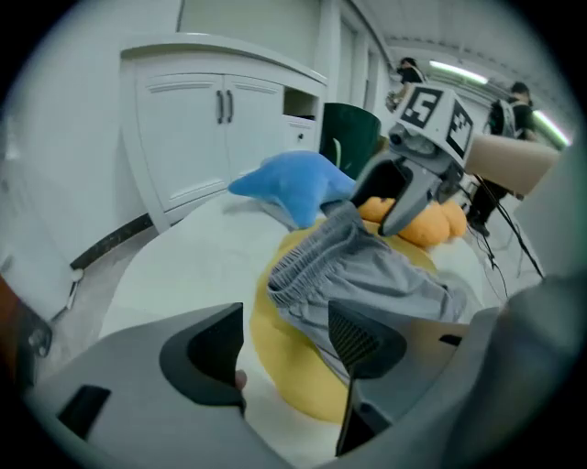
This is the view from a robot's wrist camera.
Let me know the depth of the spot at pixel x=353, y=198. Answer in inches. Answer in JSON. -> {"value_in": 7.0}
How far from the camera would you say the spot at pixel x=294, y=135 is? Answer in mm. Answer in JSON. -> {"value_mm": 646}
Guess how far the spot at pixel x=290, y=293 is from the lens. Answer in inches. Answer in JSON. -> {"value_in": 6.2}
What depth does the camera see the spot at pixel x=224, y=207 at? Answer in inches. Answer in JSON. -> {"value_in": 17.4}
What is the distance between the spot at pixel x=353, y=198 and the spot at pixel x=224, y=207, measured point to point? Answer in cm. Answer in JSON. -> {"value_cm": 41.3}
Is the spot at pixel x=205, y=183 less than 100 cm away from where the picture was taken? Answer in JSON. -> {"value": true}
